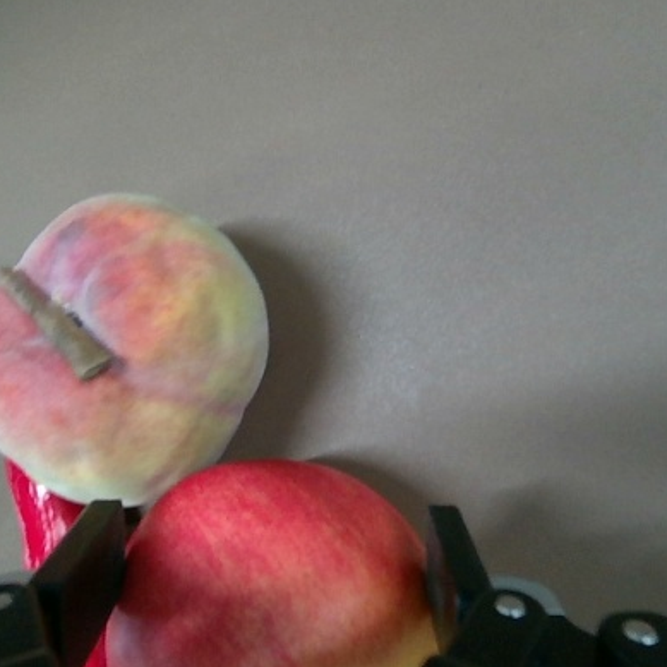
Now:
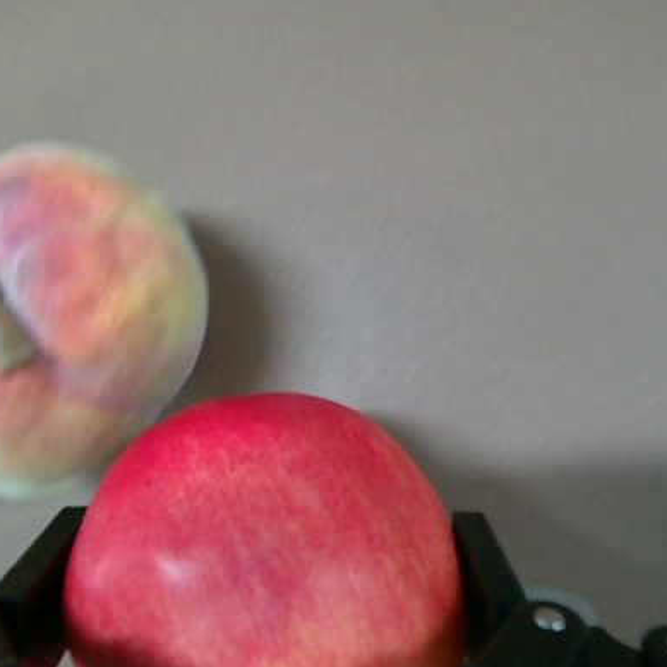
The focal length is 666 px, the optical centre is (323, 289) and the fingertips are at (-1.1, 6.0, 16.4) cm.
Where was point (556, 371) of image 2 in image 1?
[613, 311]
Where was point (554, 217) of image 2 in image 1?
[580, 166]
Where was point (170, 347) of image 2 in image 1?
[229, 340]
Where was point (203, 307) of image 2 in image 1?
[259, 305]
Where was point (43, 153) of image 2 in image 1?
[95, 200]
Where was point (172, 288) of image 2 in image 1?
[220, 286]
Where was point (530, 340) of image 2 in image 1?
[582, 287]
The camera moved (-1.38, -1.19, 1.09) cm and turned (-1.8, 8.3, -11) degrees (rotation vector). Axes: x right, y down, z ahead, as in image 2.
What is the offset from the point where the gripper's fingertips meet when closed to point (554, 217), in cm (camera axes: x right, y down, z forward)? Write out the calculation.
Match in image 1: (580, 166)
Lens distortion: small
Without the rotation = (580, 166) rotated by (1.8, -8.3, 11) degrees = (495, 191)
Shift in x = 495 - 554 = -59 px
Pixels from centre = 495 - 323 = 172 px
Depth = (focal length * move right - pixels from centre * move ahead) / shift = (666 * (-1.38) - 172 * 1.09) / (-59) = (-919.08 - 187.48) / (-59) = -1106.56 / (-59) = 18.8 cm
Right of the camera = (x - centre x) * depth / focal length = (554 - 323) * 18.8 / 666 = 6.5 cm
Down from the camera = (y - centre y) * depth / focal length = (217 - 289) * 18.8 / 666 = -2.0 cm
From the fingertips = (right, down, depth) - fingertips = (6.5, -2.0, 18.8) - (-1.1, 6.0, 16.4) = (7.6, -8.0, 2.4) cm
Would the fingertips close on that exact spot? no
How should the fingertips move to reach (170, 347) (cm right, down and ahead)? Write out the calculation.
Match in image 1: (229, 340)
Lens distortion: small
Without the rotation = (229, 340) rotated by (1.8, -8.3, 11) degrees = (122, 292)
Shift in y = 292 - 347 = -55 px
Pixels from centre = 292 - 289 = 3 px
Depth = (focal length * move down - pixels from centre * move ahead) / shift = (666 * (-1.19) - 3 * 1.09) / (-55) = (-792.54 - 3.27) / (-55) = -795.81 / (-55) = 14.5 cm
Right of the camera = (x - centre x) * depth / focal length = (170 - 323) * 14.5 / 666 = -3.3 cm
Down from the camera = (y - centre y) * depth / focal length = (347 - 289) * 14.5 / 666 = 1.3 cm
From the fingertips = (right, down, depth) - fingertips = (-3.3, 1.3, 14.5) - (-1.1, 6.0, 16.4) = (-2.2, -4.7, -1.9) cm
Would the fingertips close on that exact spot? no
